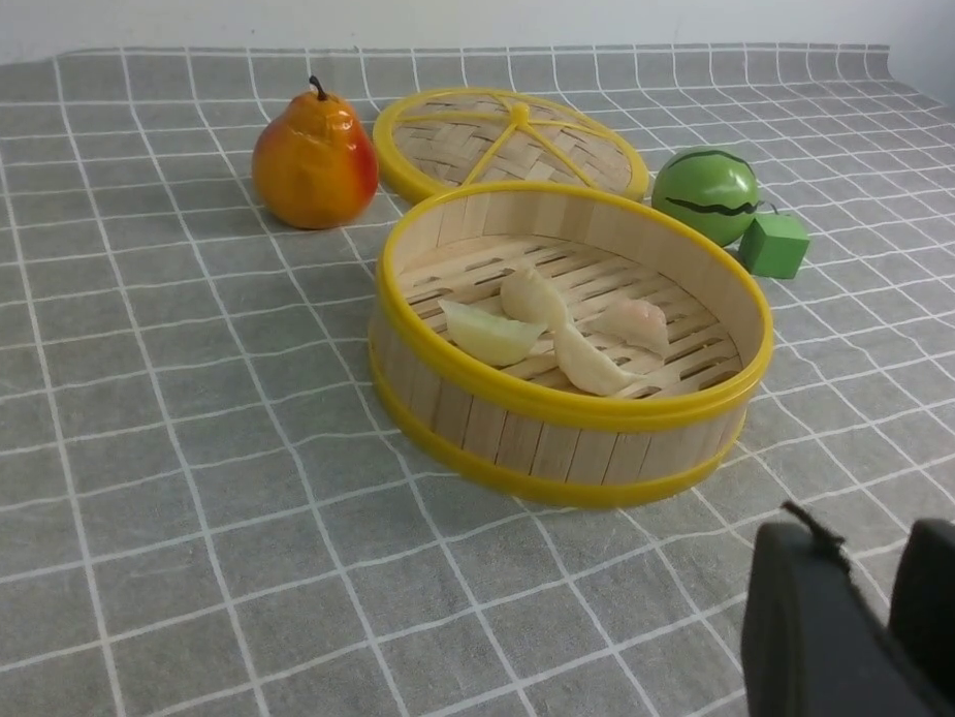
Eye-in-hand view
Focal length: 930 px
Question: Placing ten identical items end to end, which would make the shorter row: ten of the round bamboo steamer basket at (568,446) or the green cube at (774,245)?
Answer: the green cube

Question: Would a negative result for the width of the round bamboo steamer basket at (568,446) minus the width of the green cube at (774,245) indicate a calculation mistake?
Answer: yes

